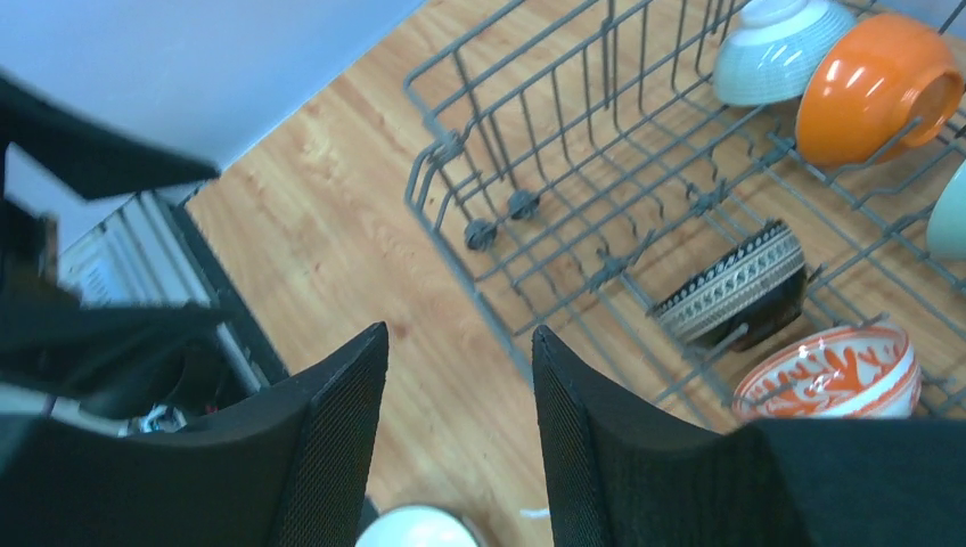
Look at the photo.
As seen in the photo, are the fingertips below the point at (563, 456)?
No.
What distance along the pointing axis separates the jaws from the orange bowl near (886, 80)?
Looks like 23.9 centimetres.
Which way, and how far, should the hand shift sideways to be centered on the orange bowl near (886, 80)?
28.9 centimetres right or so.
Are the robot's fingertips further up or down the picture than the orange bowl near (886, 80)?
The robot's fingertips are further down in the picture.
